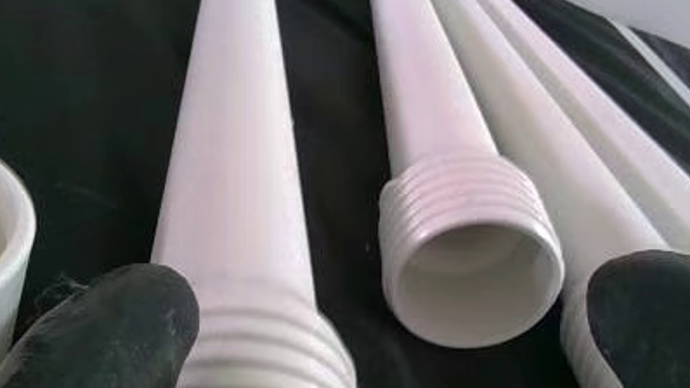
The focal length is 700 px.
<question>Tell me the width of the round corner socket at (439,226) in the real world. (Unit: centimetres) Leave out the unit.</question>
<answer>5.2</answer>
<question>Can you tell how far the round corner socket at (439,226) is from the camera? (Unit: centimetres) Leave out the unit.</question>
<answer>20.0</answer>
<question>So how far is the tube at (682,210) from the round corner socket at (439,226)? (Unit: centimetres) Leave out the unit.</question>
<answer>9.4</answer>
